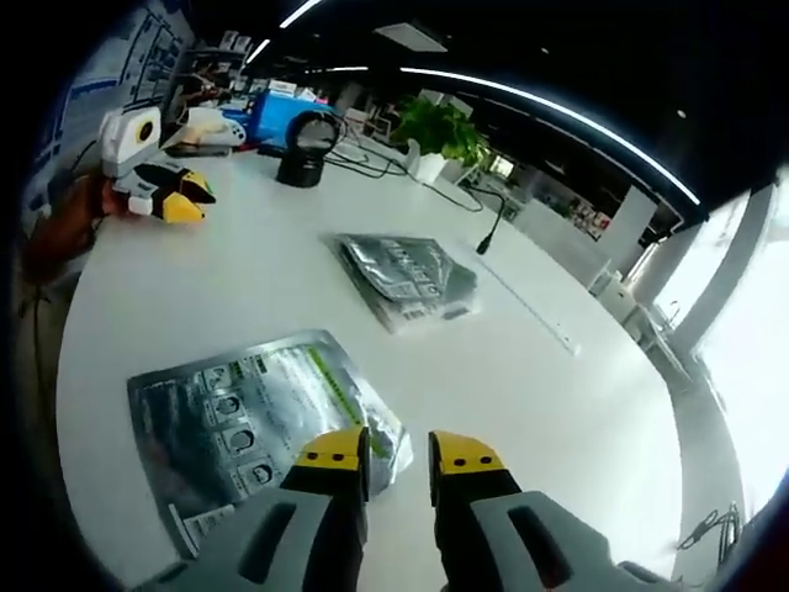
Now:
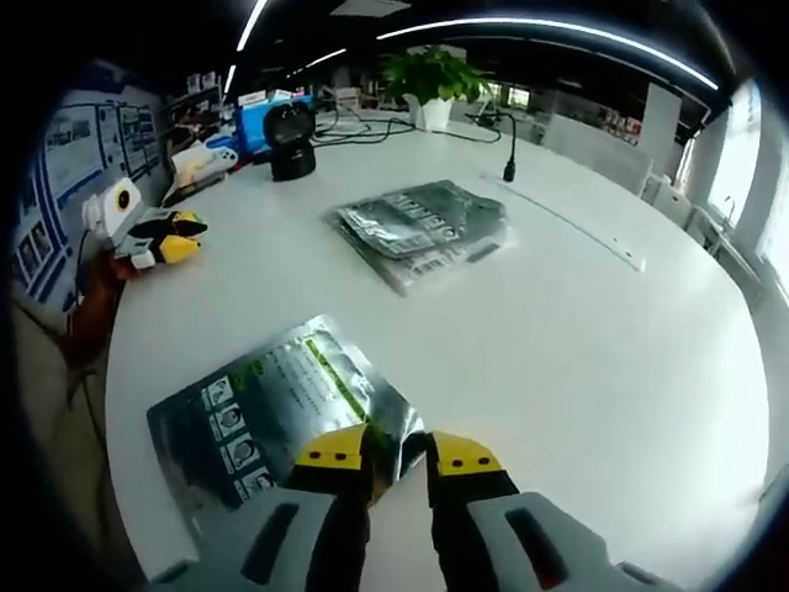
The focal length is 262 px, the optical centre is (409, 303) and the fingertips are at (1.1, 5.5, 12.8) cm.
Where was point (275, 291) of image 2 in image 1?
[277, 294]
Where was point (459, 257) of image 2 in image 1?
[437, 312]
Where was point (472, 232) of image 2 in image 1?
[450, 294]
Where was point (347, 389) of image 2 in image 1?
[344, 398]
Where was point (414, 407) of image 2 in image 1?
[401, 423]
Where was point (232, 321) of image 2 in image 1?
[230, 311]
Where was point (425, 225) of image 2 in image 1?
[414, 277]
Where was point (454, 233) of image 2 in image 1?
[436, 291]
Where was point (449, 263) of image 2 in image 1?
[429, 315]
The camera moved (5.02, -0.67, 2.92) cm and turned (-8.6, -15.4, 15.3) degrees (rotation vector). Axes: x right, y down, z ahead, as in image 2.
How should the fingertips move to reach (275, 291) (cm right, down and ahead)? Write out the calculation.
Match in image 1: (277, 294)
Lens distortion: small
Without the rotation = (277, 294) rotated by (8.6, 15.4, -15.3) degrees = (352, 281)
Parallax in x = 352 - 275 = 77 px
Pixels from centre = 352 - 409 = -57 px
Depth = (focal length × move right - pixels from centre × move ahead) / parallax = (262 × 5.02 - (-57) × 2.92) / 77 = (1315.24 - (-166.44)) / 77 = 1481.68 / 77 = 19.2 cm
Right of the camera ≈ -10.8 cm
Down from the camera ≈ -1.0 cm
Offset = (right, down, depth) - fingertips = (-10.8, -1.0, 19.2) - (1.1, 5.5, 12.8) = (-11.9, -6.5, 6.4) cm
Is that point where the fingertips would close? no
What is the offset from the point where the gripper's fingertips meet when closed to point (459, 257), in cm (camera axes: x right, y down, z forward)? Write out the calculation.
Match in image 1: (437, 312)
Lens distortion: small
Without the rotation = (437, 312) rotated by (8.6, 15.4, -15.3) degrees = (508, 254)
Parallax in x = 508 - 459 = 49 px
Pixels from centre = 508 - 409 = 99 px
Depth = (focal length × move right - pixels from centre × move ahead) / parallax = (262 × 5.02 - 99 × 2.92) / 49 = (1315.24 - 289.08) / 49 = 1026.16 / 49 = 20.9 cm
Right of the camera = (x - centre x) × depth / focal length = (459 - 409) × 20.9 / 262 = 4.0 cm
Down from the camera = (y - centre y) × depth / focal length = (257 - 303) × 20.9 / 262 = -3.7 cm
Offset = (right, down, depth) - fingertips = (4.0, -3.7, 20.9) - (1.1, 5.5, 12.8) = (2.9, -9.2, 8.1) cm
Is that point where the fingertips would close? no
